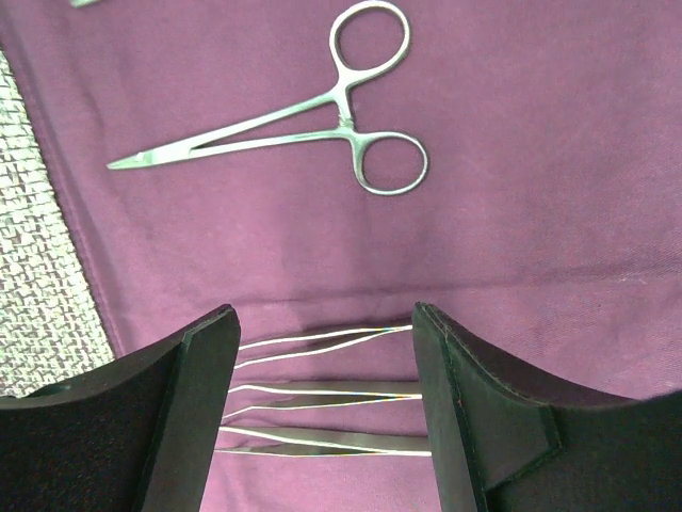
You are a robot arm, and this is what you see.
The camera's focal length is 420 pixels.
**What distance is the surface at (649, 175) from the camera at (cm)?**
14 centimetres

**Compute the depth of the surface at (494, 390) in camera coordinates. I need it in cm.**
7 centimetres

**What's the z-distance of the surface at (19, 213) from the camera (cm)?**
21 centimetres

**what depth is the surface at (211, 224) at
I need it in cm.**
19 centimetres

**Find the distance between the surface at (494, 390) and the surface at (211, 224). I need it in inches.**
6 inches

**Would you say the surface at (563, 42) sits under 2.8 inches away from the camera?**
no

